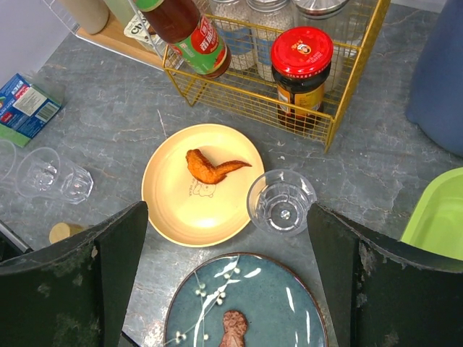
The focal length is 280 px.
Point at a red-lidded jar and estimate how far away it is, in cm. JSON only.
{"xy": [301, 53], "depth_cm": 29.8}
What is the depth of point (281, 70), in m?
0.302
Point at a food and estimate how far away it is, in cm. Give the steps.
Pixel: (235, 323)
Endpoints: (224, 328), (245, 331)
Apparent size = √((245 - 224)² + (331 - 328)²) = 21 px
True size ≈ 2.8 cm
Depth = focal length × true size / apparent size = 280 × 2.8 / 21 = 37.3 cm
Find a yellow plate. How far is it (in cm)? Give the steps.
Pixel: (193, 213)
Endpoints: (183, 244), (218, 124)
Apparent size = √((218 - 183)² + (244 - 124)²) = 125 px
True size ≈ 19.8 cm
Depth = focal length × true size / apparent size = 280 × 19.8 / 125 = 44.4 cm
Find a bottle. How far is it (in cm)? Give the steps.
Pixel: (177, 21)
Endpoints: (169, 45), (203, 15)
Apparent size = √((203 - 169)² + (45 - 15)²) = 45 px
True size ≈ 4.9 cm
Depth = focal length × true size / apparent size = 280 × 4.9 / 45 = 30.5 cm
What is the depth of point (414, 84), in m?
0.382
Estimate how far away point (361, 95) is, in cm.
45.6
